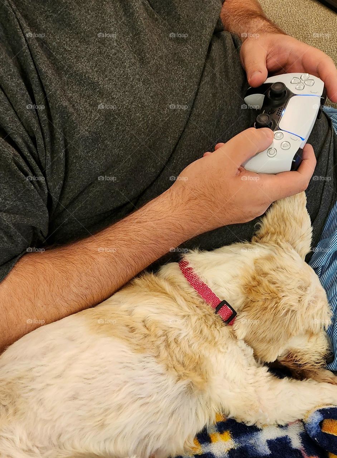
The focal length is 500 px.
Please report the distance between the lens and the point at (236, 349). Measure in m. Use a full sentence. Relative to the camera, the point at (236, 349) sits at a depth of 0.757 meters.
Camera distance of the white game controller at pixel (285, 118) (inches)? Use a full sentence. In this image, the depth of the white game controller at pixel (285, 118) is roughly 28.1 inches.
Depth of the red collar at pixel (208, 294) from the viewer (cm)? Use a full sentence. The range from the camera to the red collar at pixel (208, 294) is 76.1 centimeters.
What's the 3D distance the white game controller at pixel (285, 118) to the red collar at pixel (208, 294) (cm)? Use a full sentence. distance from the white game controller at pixel (285, 118) to the red collar at pixel (208, 294) is roughly 28.1 centimeters
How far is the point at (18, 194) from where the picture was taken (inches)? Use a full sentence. The point at (18, 194) has a depth from the camera of 26.8 inches.
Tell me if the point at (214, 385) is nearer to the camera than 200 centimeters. yes
